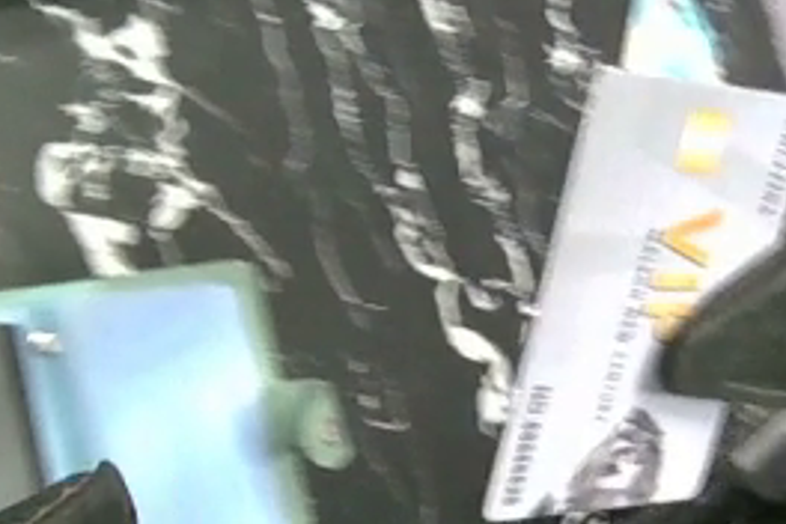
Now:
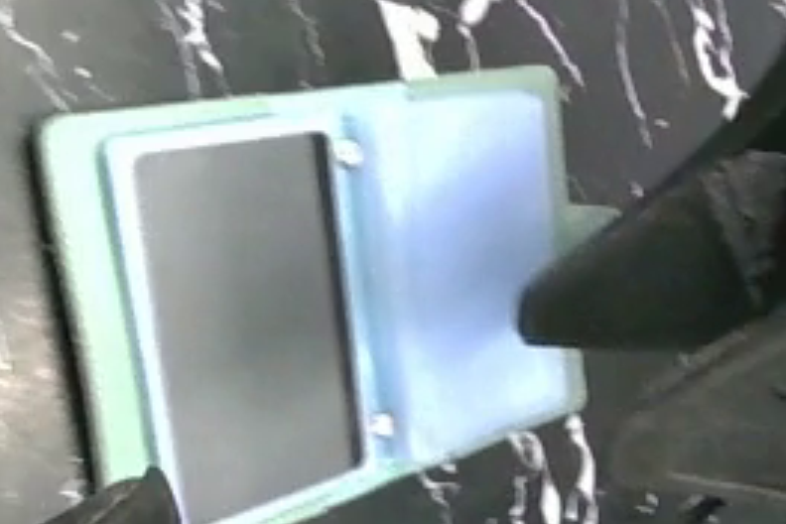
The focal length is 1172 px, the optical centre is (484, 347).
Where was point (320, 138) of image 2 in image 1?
[9, 329]
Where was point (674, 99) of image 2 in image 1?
[382, 285]
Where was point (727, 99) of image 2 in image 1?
[438, 282]
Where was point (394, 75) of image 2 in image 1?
[85, 274]
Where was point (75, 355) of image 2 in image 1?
out of view
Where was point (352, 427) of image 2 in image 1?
out of view
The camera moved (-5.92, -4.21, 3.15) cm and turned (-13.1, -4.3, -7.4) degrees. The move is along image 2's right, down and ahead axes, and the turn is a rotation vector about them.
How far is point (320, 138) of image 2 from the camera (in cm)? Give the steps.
Same point in image 1: (9, 329)
Lens distortion: small
Corrected for the turn = (9, 329) rotated by (13.1, 4.3, 7.4) degrees = (117, 3)
Parallax in x = 117 - 320 = -203 px
Pixels from centre = 117 - 484 = -367 px
Depth = (focal length * move right - pixels from centre * move ahead) / parallax = (1172 * (-5.92) - (-367) * 3.15) / (-203) = (-6938.24 - (-1156.05)) / (-203) = -5782.19 / (-203) = 28.5 cm
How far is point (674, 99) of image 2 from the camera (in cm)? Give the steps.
Same point in image 1: (382, 285)
Lens distortion: small
Corrected for the turn = (382, 285) rotated by (13.1, 4.3, 7.4) degrees = (495, 2)
Parallax in x = 495 - 674 = -179 px
Pixels from centre = 495 - 484 = 11 px
Depth = (focal length * move right - pixels from centre * move ahead) / parallax = (1172 * (-5.92) - 11 * 3.15) / (-179) = (-6938.24 - 34.65) / (-179) = -6972.89 / (-179) = 39.0 cm
